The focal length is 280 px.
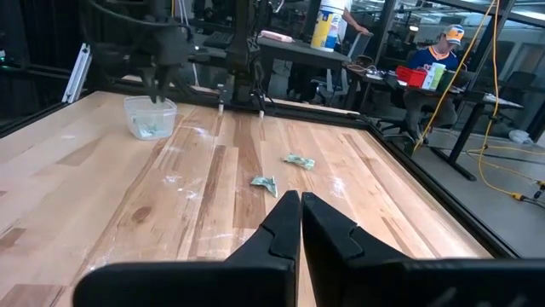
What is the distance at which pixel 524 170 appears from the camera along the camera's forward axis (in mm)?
3123

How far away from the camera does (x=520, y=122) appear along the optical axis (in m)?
3.723

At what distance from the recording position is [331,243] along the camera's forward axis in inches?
2.59

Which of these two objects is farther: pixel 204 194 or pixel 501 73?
pixel 501 73

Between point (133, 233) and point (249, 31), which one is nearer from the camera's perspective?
point (133, 233)

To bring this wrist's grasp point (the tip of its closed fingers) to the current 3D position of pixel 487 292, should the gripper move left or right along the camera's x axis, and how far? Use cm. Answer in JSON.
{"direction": "right", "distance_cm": 1.7}

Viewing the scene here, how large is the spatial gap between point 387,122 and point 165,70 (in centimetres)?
302.3

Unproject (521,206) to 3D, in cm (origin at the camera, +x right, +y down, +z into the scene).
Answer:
(207.5, 44.0, 232.0)

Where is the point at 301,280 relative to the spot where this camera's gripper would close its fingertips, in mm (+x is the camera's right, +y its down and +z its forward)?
(16, 114, 181)

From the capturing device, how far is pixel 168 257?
284 millimetres

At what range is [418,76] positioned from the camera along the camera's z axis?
2263 millimetres

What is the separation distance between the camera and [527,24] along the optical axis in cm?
336.8

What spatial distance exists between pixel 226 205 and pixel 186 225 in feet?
0.208

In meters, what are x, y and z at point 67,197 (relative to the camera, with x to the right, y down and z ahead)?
(-0.255, 0.052, 0.334)

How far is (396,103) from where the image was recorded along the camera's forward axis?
284.8 centimetres

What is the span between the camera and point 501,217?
211.1 cm

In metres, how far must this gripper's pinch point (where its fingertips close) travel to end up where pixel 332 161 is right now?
0.469

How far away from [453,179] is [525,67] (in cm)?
223.0

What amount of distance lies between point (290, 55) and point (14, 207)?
3.395ft

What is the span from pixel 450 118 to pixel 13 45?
3.144m

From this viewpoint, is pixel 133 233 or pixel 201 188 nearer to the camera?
pixel 133 233

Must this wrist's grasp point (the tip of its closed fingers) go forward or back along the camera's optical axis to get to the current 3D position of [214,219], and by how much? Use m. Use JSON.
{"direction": "forward", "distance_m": 0.240}

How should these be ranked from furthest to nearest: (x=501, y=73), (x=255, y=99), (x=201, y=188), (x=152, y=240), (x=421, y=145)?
(x=501, y=73), (x=421, y=145), (x=255, y=99), (x=201, y=188), (x=152, y=240)

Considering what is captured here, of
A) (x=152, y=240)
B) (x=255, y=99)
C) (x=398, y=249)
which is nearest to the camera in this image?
(x=152, y=240)

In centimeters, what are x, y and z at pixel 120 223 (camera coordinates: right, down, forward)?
(-17.9, 7.8, 31.4)

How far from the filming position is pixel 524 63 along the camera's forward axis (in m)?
3.476

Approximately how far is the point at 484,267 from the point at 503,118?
15.934ft
